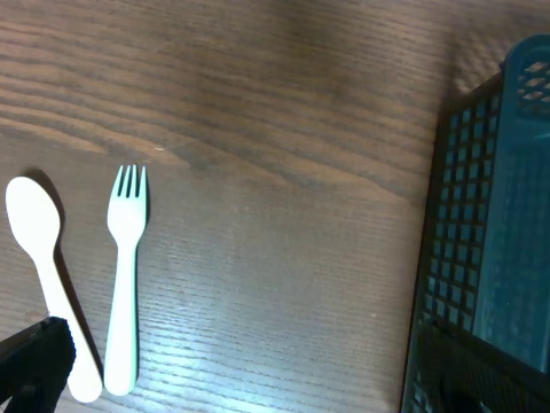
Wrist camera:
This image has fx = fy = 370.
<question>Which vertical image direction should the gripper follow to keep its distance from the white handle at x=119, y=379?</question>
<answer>Up.</answer>
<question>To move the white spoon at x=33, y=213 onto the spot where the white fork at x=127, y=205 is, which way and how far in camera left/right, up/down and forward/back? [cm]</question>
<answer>Right 6.5 centimeters, up 0.5 centimeters, forward 0.0 centimeters.</answer>
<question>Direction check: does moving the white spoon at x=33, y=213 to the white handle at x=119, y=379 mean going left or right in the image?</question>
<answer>Right.</answer>
